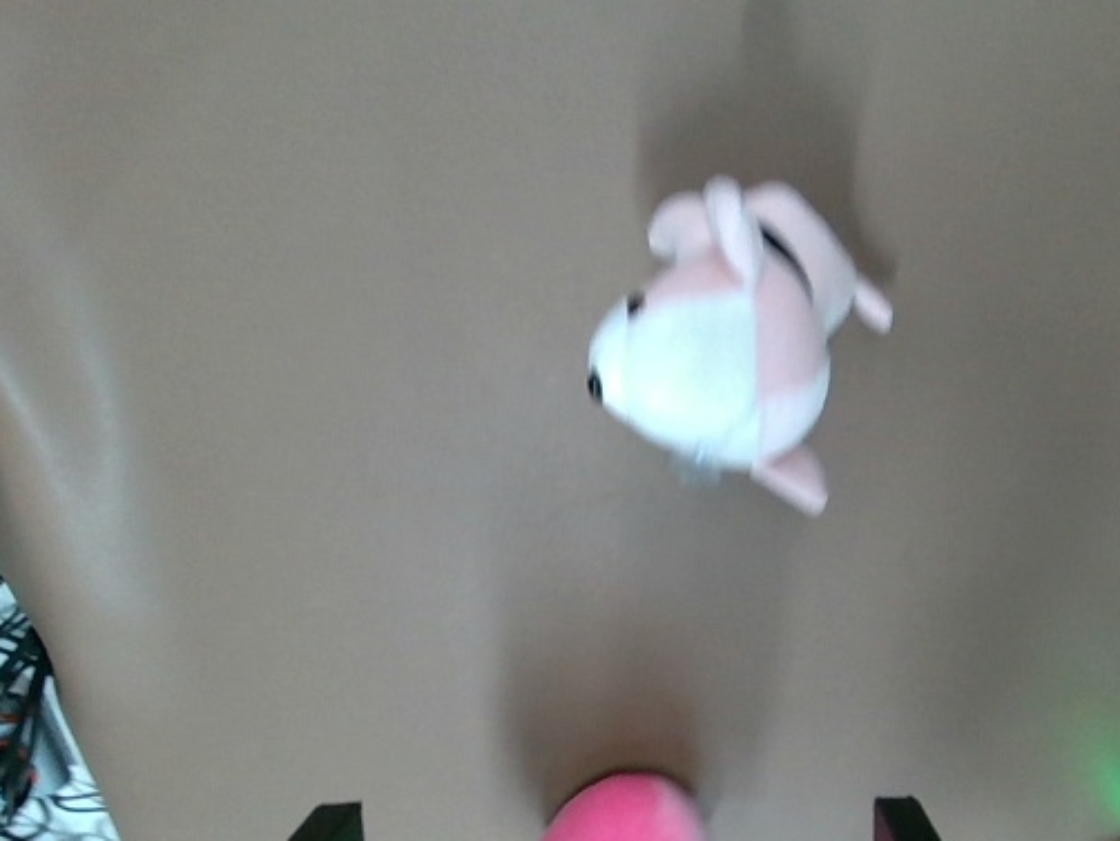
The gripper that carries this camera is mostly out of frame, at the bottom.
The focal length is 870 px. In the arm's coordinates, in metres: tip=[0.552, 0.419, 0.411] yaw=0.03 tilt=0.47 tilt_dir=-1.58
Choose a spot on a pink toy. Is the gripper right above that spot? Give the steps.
Pink toy: pixel (712, 360)
Where the gripper would land: (658, 292)
Offset right in the picture ≈ 0.024 m
Offset up in the picture ≈ -0.021 m
Picture right, in the arm's axes = (cos(yaw), sin(yaw)) = (cos(0.03), sin(0.03)) = (1.000, 0.030)
Picture up, in the arm's axes = (-sin(yaw), cos(yaw)) = (-0.030, 1.000)
Move = offset right × picture right + offset up × picture up = 0.024 × (1.000, 0.030) + (-0.021) × (-0.030, 1.000) = (0.025, -0.020) m
Goal = tip + move = (0.552, 0.419) + (0.025, -0.020) = (0.577, 0.399) m
Distance to move = √(0.025² + (-0.020)²) = 0.032 m
Lined up (within 0.02 m)? 0.032 ≥ 0.02, so no
